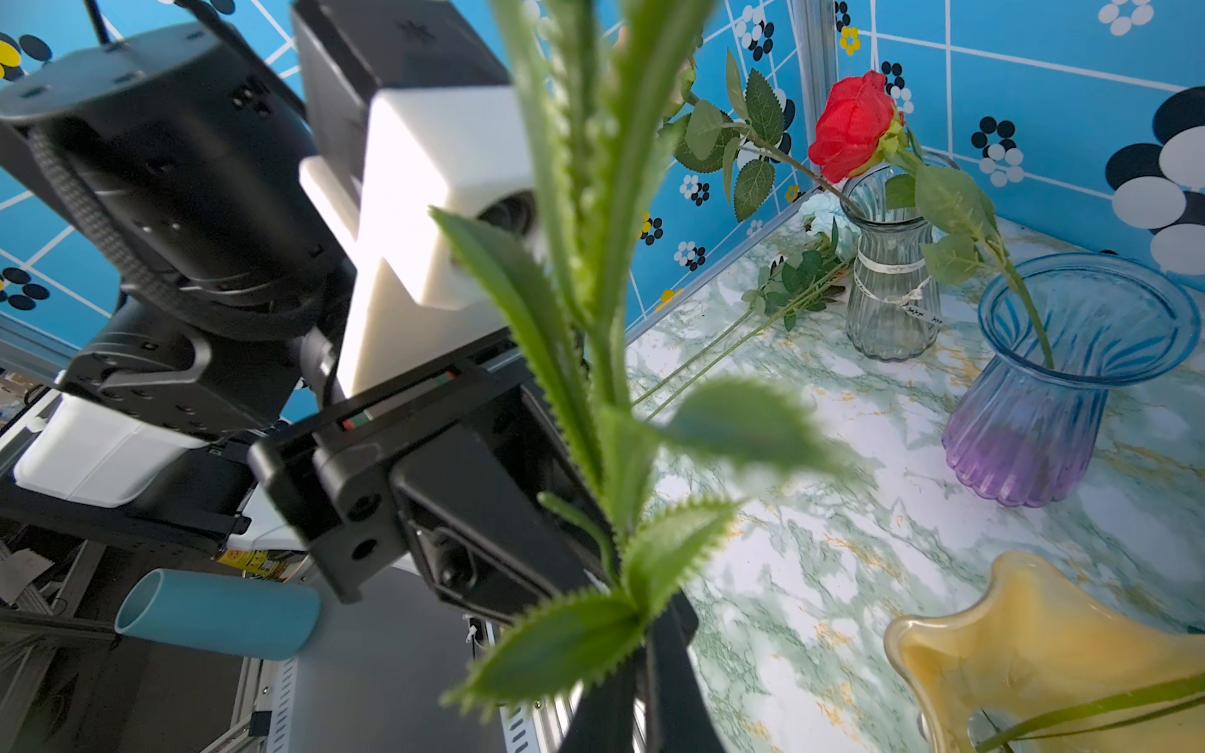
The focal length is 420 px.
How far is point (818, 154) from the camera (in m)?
0.364
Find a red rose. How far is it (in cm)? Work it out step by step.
Location: (855, 123)
Opposite edges: (824, 112), (879, 139)
Size in the image = √((879 − 824)² + (139 − 112)²) = 61 px
True size ≈ 4.7 cm
Depth = focal length × true size / size in the image = 420 × 4.7 / 61 = 32.4 cm
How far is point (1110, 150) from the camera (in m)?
0.428
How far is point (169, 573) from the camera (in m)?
0.568
